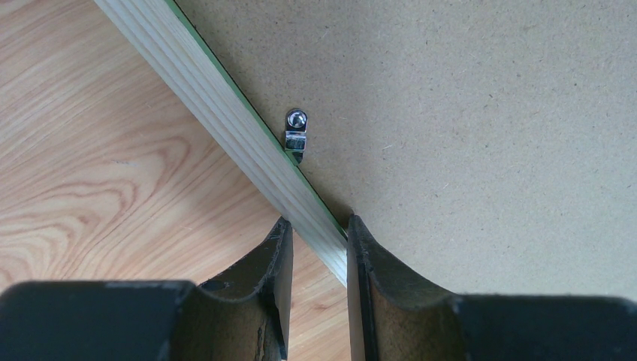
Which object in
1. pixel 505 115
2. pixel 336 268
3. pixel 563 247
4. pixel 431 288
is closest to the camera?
pixel 431 288

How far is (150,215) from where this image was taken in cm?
14.0

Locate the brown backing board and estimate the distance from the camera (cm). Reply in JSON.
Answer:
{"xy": [466, 113], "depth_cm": 13.2}

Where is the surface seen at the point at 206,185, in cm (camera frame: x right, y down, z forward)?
(-5.0, 0.1, 13.8)

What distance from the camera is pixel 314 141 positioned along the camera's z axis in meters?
0.130

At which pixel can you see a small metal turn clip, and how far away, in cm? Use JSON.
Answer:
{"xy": [297, 135], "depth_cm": 12.6}

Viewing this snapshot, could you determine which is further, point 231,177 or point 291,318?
point 291,318

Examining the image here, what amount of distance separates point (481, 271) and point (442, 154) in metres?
0.090

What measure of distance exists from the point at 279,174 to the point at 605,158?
159 mm

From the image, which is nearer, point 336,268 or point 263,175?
point 263,175

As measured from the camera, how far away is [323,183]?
0.141 meters

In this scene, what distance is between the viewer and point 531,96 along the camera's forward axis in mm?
132

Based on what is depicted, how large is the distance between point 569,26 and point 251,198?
0.466ft

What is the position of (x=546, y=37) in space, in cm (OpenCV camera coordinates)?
(8.2, -5.4, 11.9)

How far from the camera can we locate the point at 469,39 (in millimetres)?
115

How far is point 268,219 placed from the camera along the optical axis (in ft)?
0.507

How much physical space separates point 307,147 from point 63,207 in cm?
10.2

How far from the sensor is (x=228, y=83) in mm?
107

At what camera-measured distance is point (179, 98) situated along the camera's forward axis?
4.64 inches
